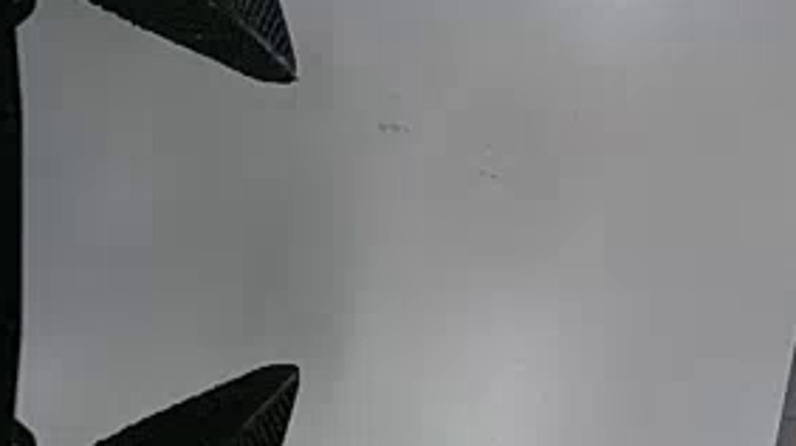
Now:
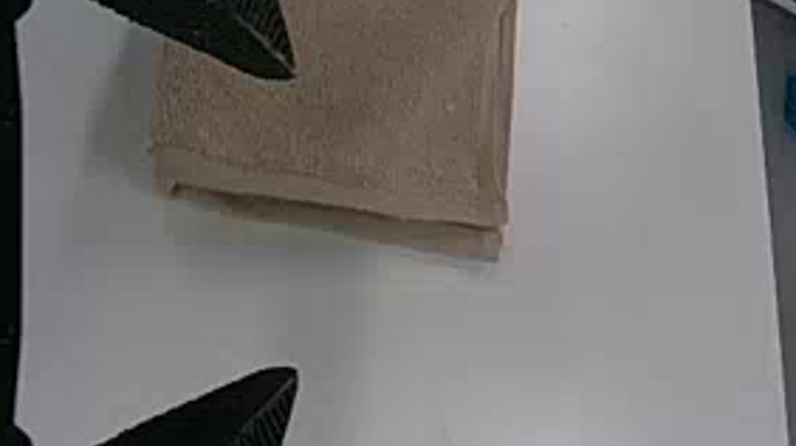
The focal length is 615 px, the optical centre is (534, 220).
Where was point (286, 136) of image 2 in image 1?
out of view
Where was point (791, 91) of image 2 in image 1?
out of view
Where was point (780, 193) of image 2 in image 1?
out of view
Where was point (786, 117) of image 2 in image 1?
out of view
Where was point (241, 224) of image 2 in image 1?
out of view
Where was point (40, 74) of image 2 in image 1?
out of view
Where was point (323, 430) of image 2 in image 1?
[432, 60]
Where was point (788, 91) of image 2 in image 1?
out of view
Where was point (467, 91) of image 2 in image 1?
out of view
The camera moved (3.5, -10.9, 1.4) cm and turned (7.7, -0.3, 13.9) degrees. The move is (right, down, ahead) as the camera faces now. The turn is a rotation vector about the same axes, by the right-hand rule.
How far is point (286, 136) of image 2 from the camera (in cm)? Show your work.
Same point in image 1: out of view, so can't triangulate
Estimated depth ≈ 26.1 cm
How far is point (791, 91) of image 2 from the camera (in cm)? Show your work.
Same point in image 1: out of view, so can't triangulate
Estimated depth ≈ 201.2 cm
